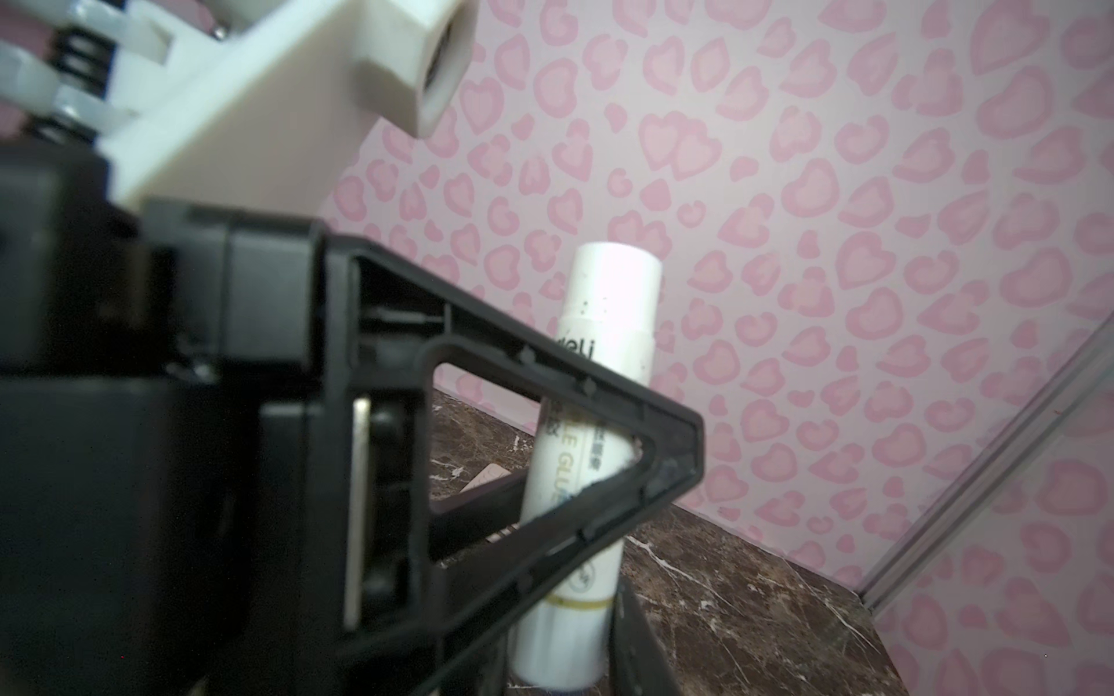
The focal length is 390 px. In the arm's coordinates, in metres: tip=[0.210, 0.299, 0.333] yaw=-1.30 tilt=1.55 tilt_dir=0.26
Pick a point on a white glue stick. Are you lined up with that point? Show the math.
White glue stick: at (605, 325)
Spot straight below the gripper: (549, 571)
Offset right in the image ~ -0.004 m
Offset up in the image ~ 0.021 m
Image right, in the arm's axes = (cos(yaw), sin(yaw)) = (cos(-1.30), sin(-1.30)) = (0.267, -0.964)
Image up, in the arm's axes = (-sin(yaw), cos(yaw)) = (0.964, 0.267)
Move = offset right * image right + offset up * image up = -0.004 * (0.267, -0.964) + 0.021 * (0.964, 0.267) = (0.019, 0.009) m
Target = tip + move = (0.210, 0.299) + (0.019, 0.009) = (0.229, 0.308) m
Length of the move = sqrt(0.019**2 + 0.009**2) = 0.021 m
Lined up (within 0.02 m)? 0.021 >= 0.02, so no
